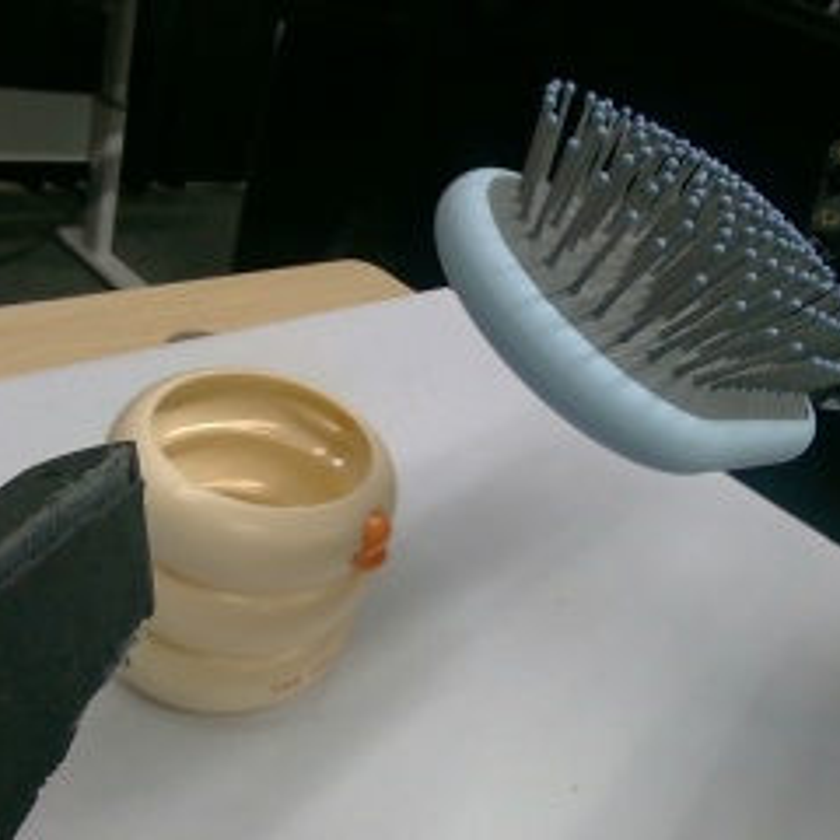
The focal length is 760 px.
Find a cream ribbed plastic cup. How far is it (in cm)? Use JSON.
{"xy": [250, 533], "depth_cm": 23.3}
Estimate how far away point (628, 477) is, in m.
0.53
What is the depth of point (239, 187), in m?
2.45
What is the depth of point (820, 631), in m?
0.46
